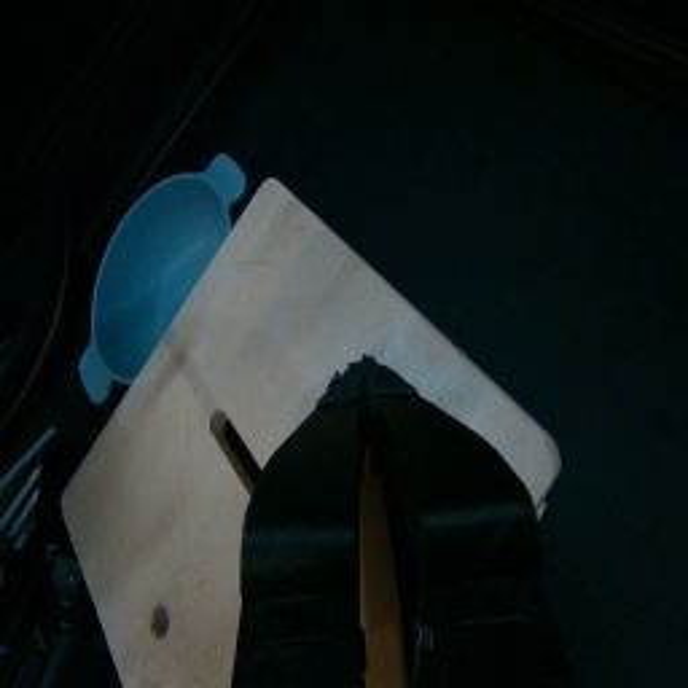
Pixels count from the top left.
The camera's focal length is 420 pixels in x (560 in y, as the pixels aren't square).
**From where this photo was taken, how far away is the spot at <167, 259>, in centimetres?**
35.0 centimetres.

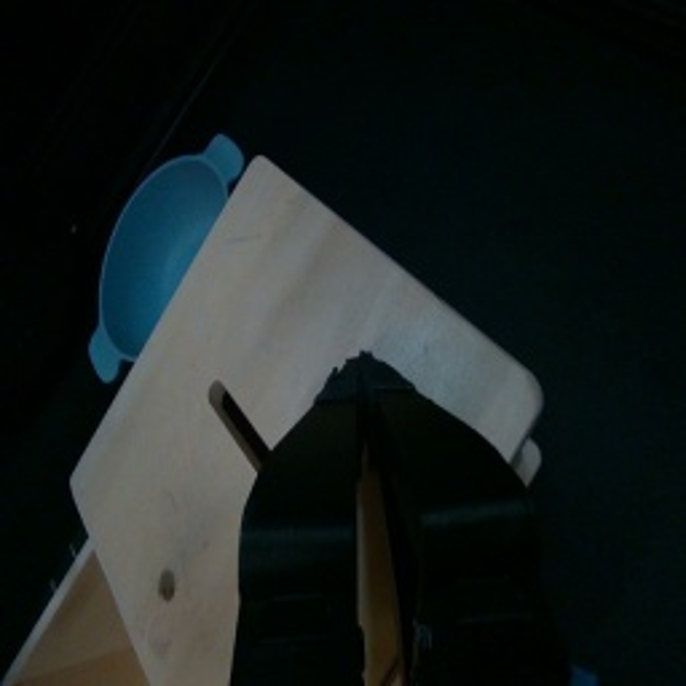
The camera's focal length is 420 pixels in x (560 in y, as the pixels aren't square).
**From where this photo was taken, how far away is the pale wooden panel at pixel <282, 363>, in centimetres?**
15.7 centimetres.

